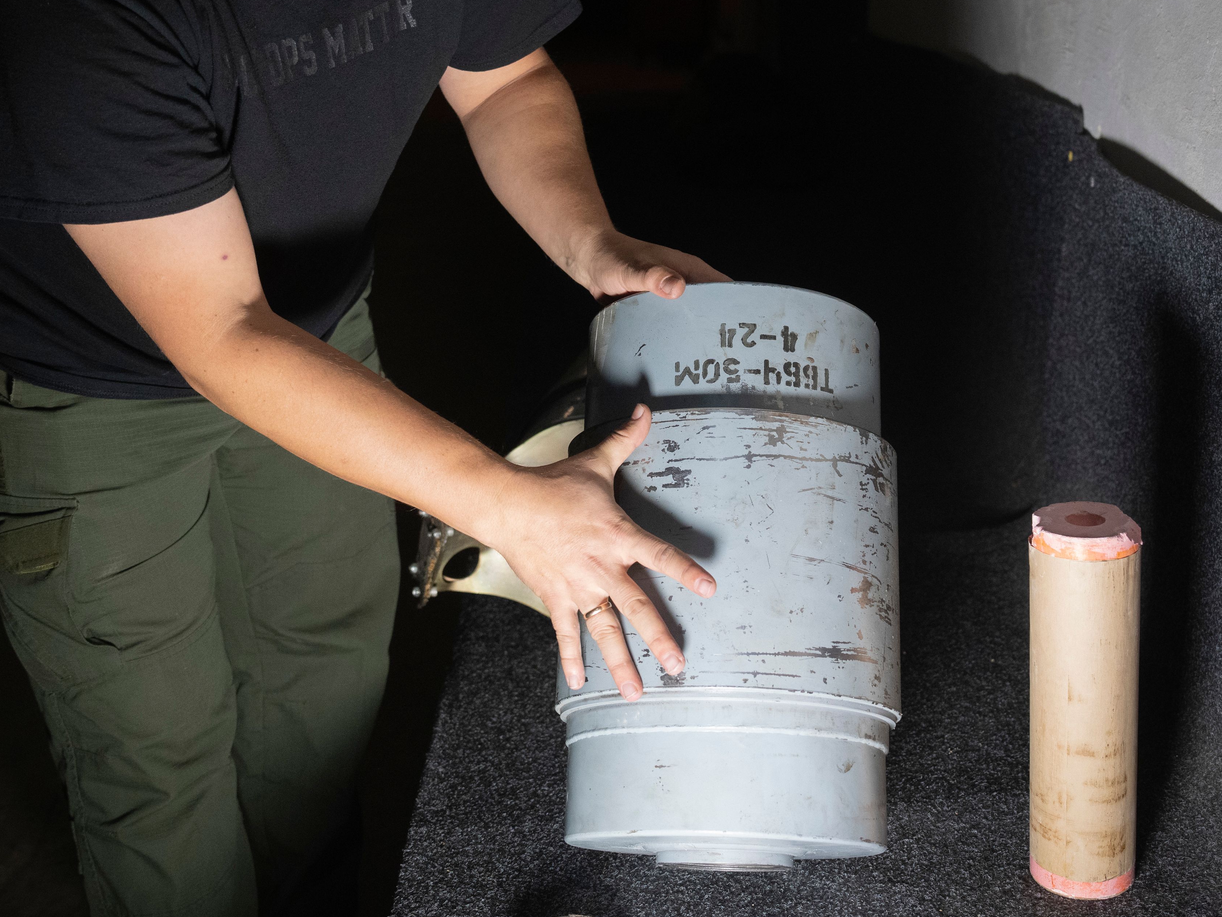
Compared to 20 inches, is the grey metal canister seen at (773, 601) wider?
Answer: No.
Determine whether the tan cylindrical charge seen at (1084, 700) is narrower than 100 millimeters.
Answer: Yes.
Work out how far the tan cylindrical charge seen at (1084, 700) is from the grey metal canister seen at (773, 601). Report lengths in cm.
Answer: 27.9
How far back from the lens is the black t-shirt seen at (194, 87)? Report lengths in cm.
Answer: 144.4
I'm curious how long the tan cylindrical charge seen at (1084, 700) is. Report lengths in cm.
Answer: 31.4
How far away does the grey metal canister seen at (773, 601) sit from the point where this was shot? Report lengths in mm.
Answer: 1473
